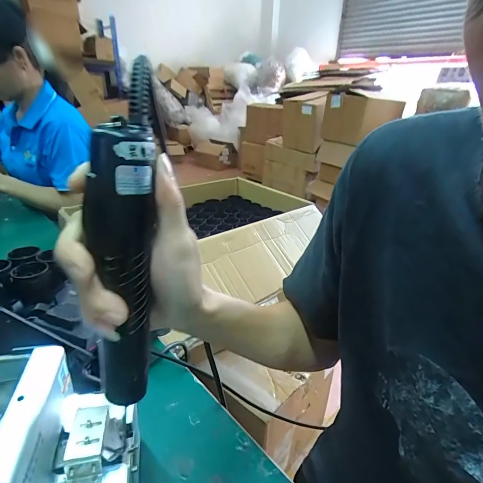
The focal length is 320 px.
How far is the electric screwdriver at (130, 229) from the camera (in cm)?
20.9
